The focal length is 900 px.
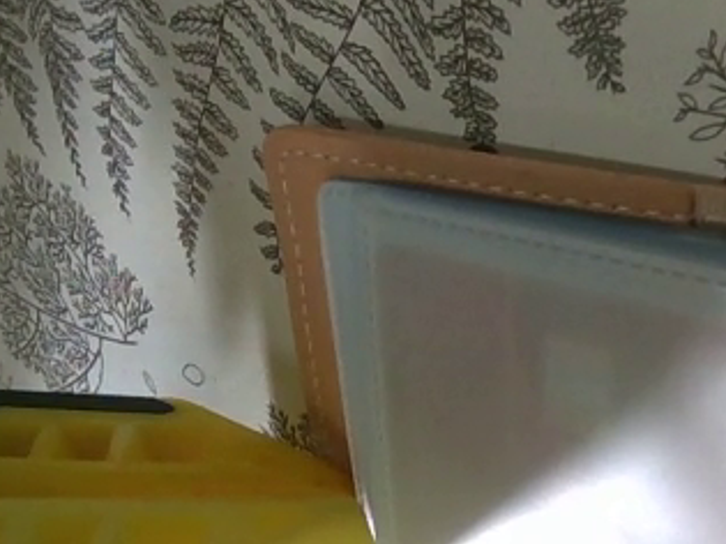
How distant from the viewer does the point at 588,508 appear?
0.093 metres

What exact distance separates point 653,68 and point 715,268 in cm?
2.4

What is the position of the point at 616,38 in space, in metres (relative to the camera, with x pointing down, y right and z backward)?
(-0.023, 0.025, -0.090)

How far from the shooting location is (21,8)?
16.7cm

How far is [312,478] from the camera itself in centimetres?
13.3

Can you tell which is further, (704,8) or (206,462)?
(206,462)

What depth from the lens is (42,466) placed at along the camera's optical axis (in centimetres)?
12.9

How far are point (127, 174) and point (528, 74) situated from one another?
0.278 feet

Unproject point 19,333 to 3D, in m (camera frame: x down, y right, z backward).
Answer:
(0.014, -0.076, -0.214)

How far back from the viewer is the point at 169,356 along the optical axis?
17.1 cm

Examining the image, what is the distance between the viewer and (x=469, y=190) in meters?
0.106

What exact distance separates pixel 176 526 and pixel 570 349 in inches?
2.32

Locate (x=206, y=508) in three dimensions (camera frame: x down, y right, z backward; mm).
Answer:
(31, -21, -120)

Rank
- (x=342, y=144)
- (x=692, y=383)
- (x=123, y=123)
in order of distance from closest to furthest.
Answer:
(x=692, y=383) < (x=342, y=144) < (x=123, y=123)

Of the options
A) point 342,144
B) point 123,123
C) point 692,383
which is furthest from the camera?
point 123,123

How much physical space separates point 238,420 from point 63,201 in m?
0.054

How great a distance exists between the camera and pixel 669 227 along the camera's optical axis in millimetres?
86

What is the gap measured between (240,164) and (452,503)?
0.060 meters

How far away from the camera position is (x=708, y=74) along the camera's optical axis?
0.275 feet

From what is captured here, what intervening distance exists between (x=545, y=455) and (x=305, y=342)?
0.052 metres

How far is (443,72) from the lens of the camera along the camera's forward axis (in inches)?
4.20

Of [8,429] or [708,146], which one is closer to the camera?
[708,146]

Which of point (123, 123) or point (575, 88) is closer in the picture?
point (575, 88)
